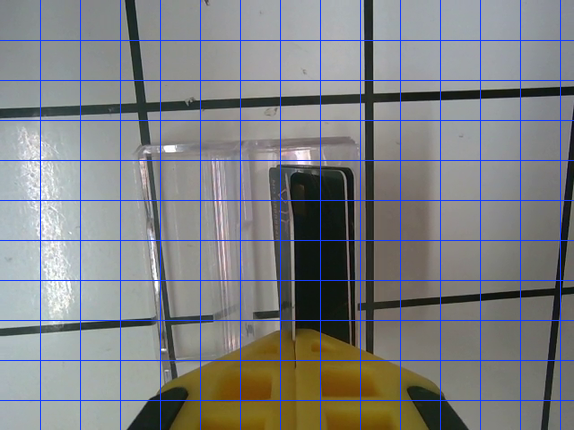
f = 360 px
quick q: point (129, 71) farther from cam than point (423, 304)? No.
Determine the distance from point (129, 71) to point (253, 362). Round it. 13 cm.
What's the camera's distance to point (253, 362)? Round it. 7 cm.
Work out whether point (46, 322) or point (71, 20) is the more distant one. Point (46, 322).
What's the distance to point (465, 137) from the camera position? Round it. 16 cm.
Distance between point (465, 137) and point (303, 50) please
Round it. 8 cm.
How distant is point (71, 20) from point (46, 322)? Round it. 14 cm.
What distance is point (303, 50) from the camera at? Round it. 15 cm.
